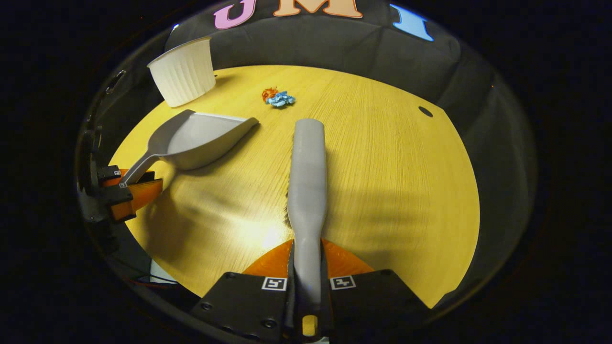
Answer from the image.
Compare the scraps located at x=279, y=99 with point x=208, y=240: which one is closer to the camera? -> Point x=208, y=240
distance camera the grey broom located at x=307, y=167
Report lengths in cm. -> 12.8 cm
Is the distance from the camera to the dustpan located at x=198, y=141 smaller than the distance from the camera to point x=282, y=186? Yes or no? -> No
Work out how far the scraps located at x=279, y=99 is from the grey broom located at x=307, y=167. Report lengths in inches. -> 9.0 in
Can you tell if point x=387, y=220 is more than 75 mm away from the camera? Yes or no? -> Yes
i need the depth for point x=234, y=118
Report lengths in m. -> 0.262 m
